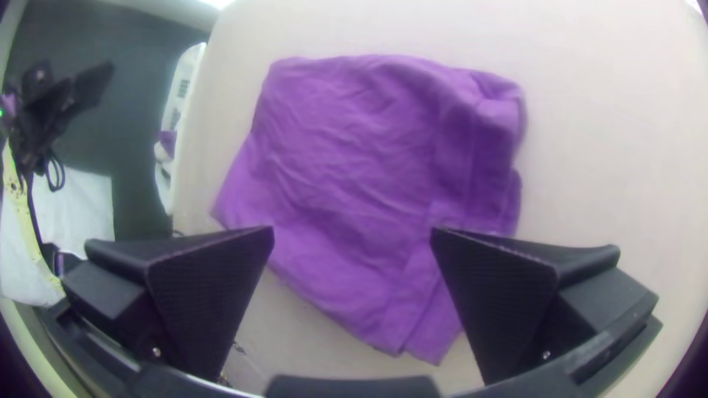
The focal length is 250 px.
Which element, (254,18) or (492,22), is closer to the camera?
(492,22)

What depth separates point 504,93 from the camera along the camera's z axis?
0.472ft

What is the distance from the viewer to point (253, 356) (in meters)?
0.367

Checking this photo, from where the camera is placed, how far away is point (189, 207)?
0.542 m

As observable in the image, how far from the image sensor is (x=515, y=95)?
0.455ft

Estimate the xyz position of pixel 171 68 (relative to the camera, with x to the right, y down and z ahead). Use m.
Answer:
(-1.091, -0.601, 1.129)

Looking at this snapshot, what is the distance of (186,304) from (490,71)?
0.796 ft

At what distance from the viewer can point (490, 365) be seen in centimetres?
5.6

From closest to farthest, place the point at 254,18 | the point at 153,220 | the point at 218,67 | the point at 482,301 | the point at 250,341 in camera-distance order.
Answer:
the point at 482,301 → the point at 250,341 → the point at 254,18 → the point at 218,67 → the point at 153,220

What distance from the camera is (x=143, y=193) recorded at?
38.25 inches

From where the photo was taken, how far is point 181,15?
3.290ft

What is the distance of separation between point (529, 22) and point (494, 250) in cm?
22.1

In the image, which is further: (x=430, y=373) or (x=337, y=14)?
(x=337, y=14)

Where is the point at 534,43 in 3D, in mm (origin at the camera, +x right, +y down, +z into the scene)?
(157, -110, 160)

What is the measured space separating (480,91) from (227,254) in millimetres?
171

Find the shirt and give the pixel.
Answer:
(355, 170)

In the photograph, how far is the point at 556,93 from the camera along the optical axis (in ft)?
0.495

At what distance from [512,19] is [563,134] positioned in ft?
0.378
